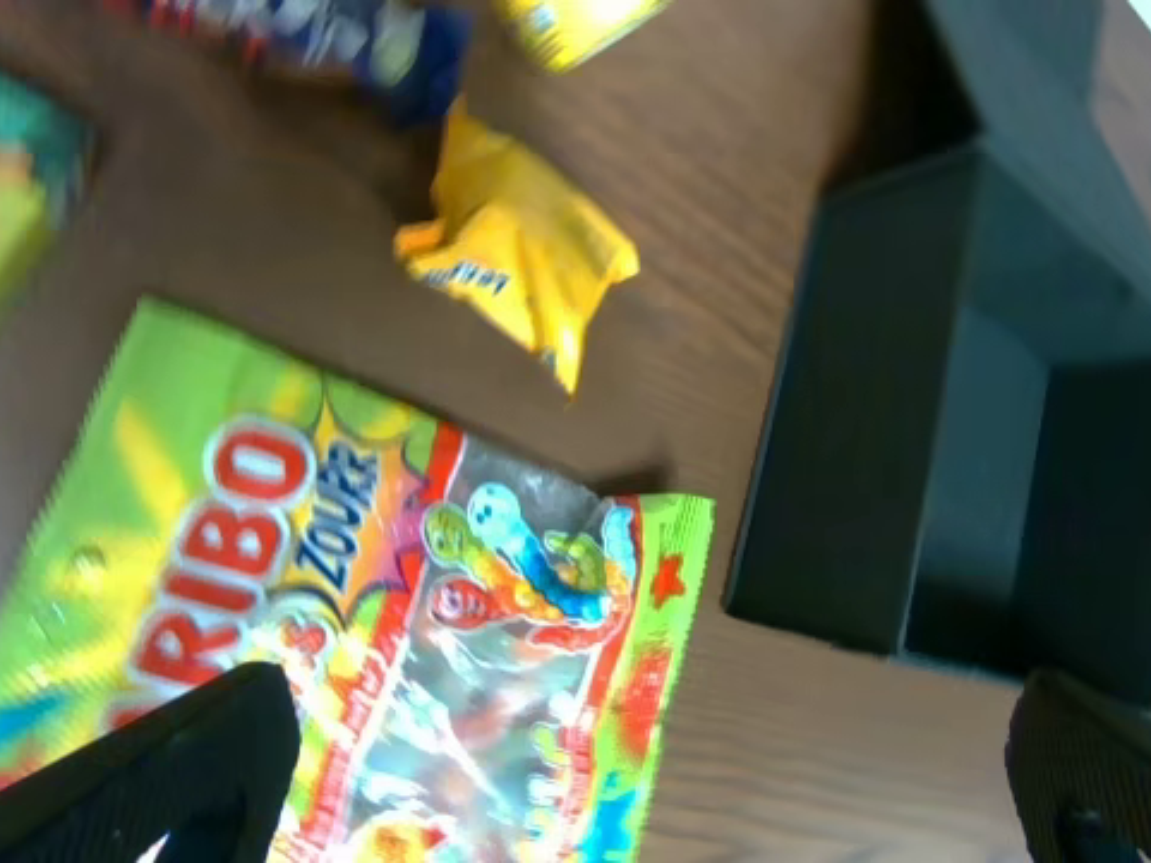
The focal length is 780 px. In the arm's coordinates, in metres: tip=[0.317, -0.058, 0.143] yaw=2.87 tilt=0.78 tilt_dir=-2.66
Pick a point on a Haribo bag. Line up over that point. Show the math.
Haribo bag: pixel (286, 526)
Spot straight below the gripper: (345, 580)
Gap right in the picture ≈ -0.013 m
Gap up in the picture ≈ 0.014 m
Picture right, in the arm's axes = (cos(yaw), sin(yaw)) = (cos(2.87), sin(2.87)) = (-0.963, 0.268)
Picture up, in the arm's axes = (-sin(yaw), cos(yaw)) = (-0.268, -0.963)
Move = gap right * picture right + gap up * picture up = -0.013 * (-0.963, 0.268) + 0.014 * (-0.268, -0.963) = (0.009, -0.017) m
Goal = tip + move = (0.317, -0.058) + (0.009, -0.017) = (0.326, -0.075) m
Distance to move = sqrt(0.009^2 + (-0.017)^2) = 0.019 m
Lined up to begin with (within 0.02 m)? 0.019 < 0.02, so yes
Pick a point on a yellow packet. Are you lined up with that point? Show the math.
Yellow packet: pixel (521, 250)
Spot straight below the gripper: (345, 580)
Gap right in the picture ≈ 0.044 m
Gap up in the picture ≈ 0.092 m
Picture right, in the arm's axes = (cos(yaw), sin(yaw)) = (cos(2.87), sin(2.87)) = (-0.963, 0.268)
Picture up, in the arm's axes = (-sin(yaw), cos(yaw)) = (-0.268, -0.963)
Move = gap right * picture right + gap up * picture up = 0.044 * (-0.963, 0.268) + 0.092 * (-0.268, -0.963) = (-0.067, -0.077) m
Goal = tip + move = (0.317, -0.058) + (-0.067, -0.077) = (0.250, -0.135) m
Distance to move = sqrt((-0.067)^2 + (-0.077)^2) = 0.102 m
Lined up (within 0.02 m)? 0.102 >= 0.02, so no
